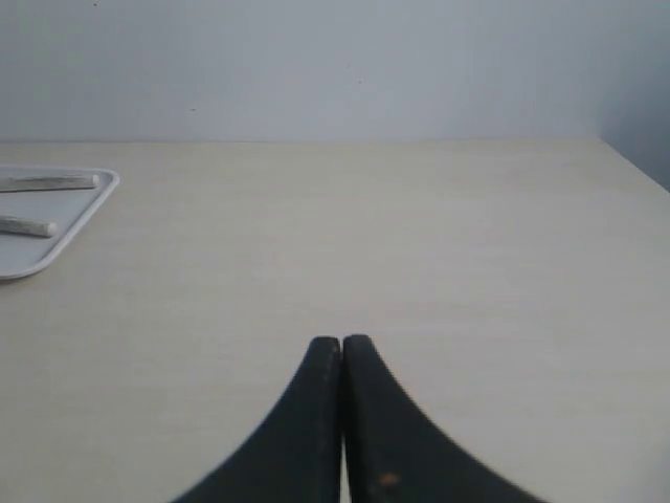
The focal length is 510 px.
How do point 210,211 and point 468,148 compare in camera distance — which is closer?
point 210,211

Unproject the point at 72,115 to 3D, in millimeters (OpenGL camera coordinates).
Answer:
(-323, 143, -645)

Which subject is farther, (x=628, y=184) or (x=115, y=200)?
(x=628, y=184)

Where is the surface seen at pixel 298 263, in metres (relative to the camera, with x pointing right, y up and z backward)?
(-0.031, -0.028, -0.454)

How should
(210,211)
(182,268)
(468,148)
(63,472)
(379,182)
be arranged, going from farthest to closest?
1. (468,148)
2. (379,182)
3. (210,211)
4. (182,268)
5. (63,472)

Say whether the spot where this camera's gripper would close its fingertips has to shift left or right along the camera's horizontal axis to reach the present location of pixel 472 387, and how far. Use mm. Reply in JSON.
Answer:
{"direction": "right", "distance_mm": 91}

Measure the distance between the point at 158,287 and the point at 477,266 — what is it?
273 millimetres

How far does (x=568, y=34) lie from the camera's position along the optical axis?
63.2cm

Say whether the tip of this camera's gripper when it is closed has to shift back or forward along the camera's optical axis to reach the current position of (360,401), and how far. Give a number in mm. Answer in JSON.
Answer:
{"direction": "back", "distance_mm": 33}

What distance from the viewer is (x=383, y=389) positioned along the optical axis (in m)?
0.091

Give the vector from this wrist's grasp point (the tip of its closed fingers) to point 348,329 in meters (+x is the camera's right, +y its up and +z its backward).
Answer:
(0.009, -0.040, -0.267)

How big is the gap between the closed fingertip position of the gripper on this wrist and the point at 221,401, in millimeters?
234

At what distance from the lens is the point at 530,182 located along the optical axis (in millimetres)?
599

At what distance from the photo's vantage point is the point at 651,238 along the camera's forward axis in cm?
50.7

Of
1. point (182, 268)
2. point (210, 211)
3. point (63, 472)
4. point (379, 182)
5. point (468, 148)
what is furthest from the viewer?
point (468, 148)

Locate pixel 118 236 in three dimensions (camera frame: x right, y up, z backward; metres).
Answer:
(-0.198, -0.005, -0.479)

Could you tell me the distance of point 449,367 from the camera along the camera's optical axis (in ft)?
1.178

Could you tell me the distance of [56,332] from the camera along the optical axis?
375 mm

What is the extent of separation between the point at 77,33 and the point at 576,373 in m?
0.608

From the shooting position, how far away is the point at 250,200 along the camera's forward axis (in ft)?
1.784

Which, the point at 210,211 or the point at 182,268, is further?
the point at 210,211

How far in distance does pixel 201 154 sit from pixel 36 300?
284 mm

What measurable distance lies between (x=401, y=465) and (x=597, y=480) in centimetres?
28.6

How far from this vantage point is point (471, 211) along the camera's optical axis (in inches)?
21.24

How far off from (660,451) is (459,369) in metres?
0.124

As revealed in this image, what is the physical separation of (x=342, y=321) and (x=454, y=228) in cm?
17.6

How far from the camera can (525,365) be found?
0.364 meters
